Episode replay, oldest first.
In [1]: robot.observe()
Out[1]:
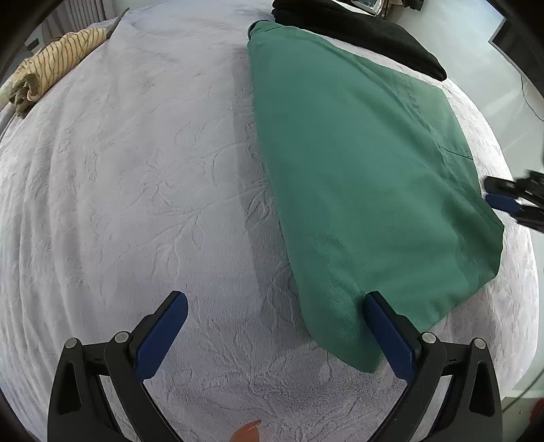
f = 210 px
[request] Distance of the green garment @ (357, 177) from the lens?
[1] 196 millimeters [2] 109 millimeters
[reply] 2
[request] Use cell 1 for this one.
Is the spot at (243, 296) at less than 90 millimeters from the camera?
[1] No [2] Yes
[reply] 1
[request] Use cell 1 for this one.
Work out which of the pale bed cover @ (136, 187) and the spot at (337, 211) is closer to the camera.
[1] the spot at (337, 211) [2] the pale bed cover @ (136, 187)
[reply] 1
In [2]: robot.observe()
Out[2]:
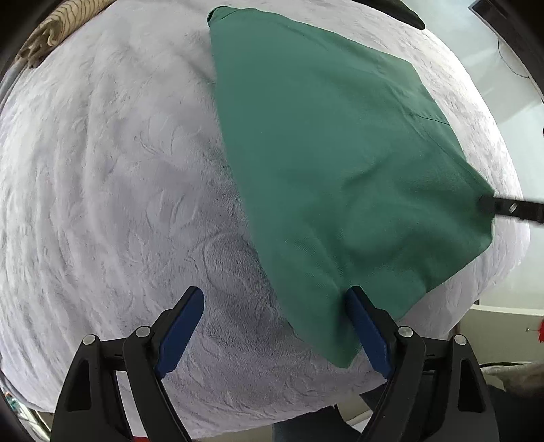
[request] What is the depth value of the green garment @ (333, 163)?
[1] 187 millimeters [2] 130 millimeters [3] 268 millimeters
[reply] 2
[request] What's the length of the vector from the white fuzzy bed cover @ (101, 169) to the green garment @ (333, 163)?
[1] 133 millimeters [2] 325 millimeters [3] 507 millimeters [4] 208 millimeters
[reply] 4
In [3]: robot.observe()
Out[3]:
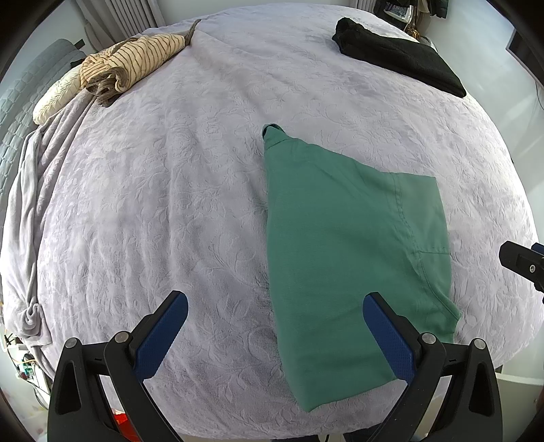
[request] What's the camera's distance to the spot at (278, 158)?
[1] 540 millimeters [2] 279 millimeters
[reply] 2
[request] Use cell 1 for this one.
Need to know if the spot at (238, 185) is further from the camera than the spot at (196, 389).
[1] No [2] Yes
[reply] 2
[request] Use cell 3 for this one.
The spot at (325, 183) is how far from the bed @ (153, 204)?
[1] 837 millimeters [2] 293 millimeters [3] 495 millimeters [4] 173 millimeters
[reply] 2
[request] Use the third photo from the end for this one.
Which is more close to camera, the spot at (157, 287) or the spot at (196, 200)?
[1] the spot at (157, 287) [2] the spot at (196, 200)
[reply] 1
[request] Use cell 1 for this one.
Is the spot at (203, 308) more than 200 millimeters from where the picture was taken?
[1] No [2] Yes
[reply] 1
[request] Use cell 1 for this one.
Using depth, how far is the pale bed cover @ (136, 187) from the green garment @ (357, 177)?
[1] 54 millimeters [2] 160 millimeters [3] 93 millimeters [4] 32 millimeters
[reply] 2
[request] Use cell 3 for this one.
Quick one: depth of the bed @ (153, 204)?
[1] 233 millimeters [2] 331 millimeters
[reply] 2
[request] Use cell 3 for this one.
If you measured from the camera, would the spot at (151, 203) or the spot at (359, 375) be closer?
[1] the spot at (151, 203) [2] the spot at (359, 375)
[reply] 2
